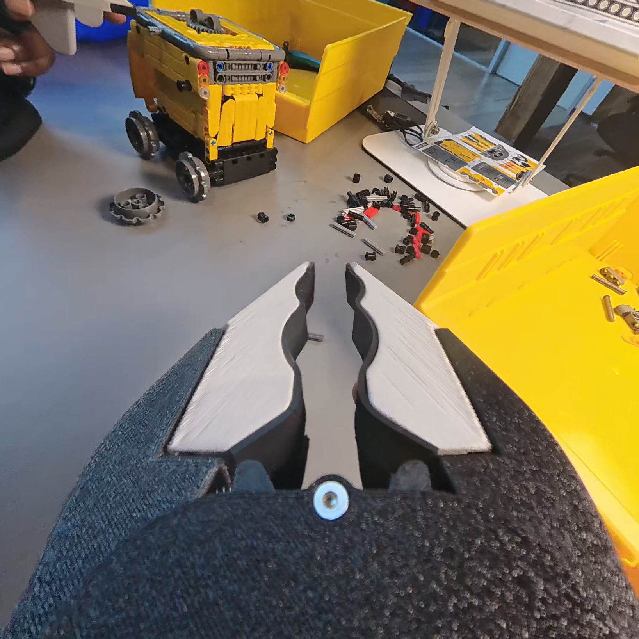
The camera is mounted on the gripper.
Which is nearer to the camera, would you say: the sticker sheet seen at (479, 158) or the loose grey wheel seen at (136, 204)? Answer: The loose grey wheel, by the look of it.
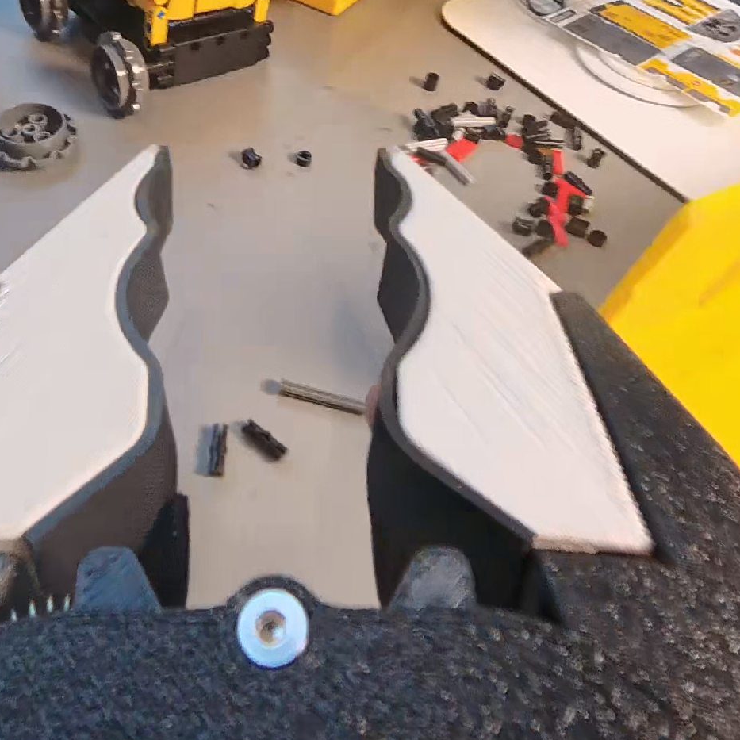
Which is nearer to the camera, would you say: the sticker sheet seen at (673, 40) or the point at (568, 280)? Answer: The point at (568, 280), by the look of it.
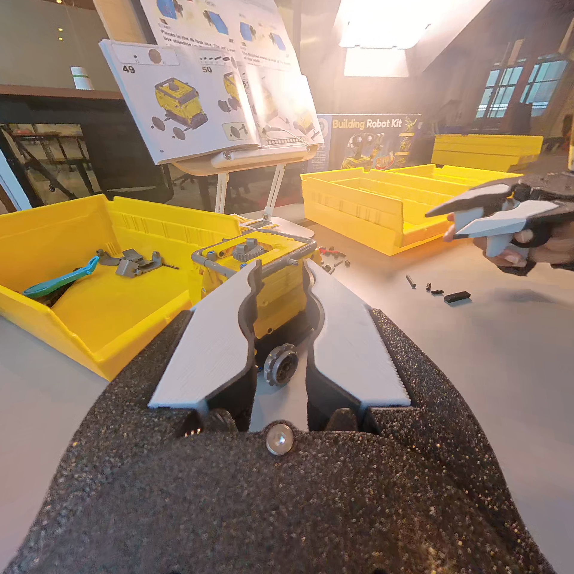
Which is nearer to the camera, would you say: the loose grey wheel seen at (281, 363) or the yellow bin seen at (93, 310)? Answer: The loose grey wheel, by the look of it.
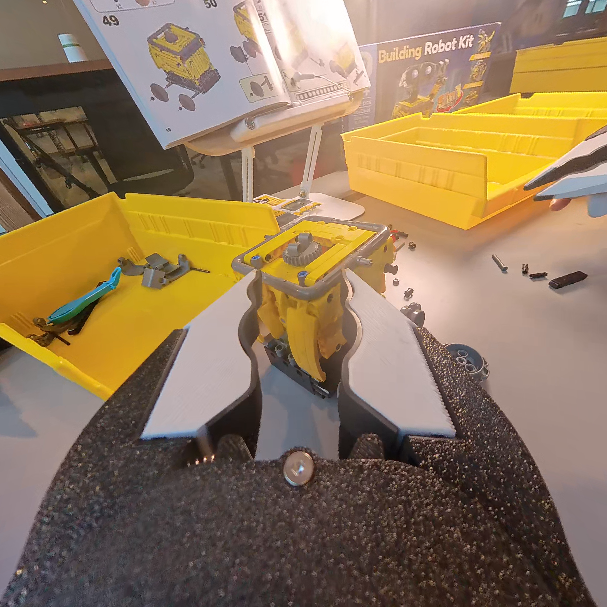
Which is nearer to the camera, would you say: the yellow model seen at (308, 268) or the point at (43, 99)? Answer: The yellow model seen at (308, 268), by the look of it.
